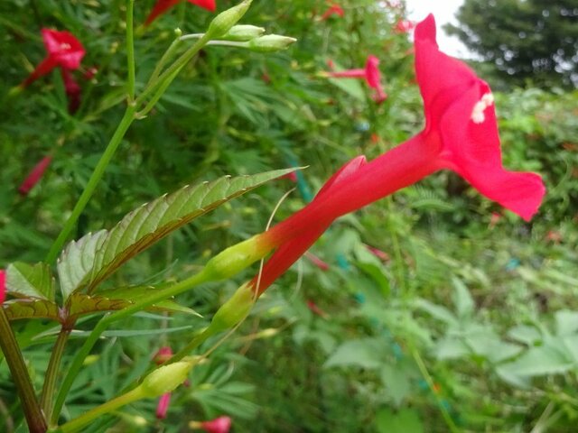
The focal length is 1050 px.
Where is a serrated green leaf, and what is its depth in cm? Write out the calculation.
Position in the image: (146, 228)
Edge pixels: (60, 275), (294, 169)
Size in pixels = sqrt((294 - 60)**2 + (275 - 169)**2) = 257 px
Real size ~ 3.2 cm
Depth = focal length * real size / size in pixels = 1050 * 3.2 / 257 = 13.1 cm
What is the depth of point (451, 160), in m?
0.145
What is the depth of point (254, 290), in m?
0.141
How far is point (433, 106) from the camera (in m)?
0.141
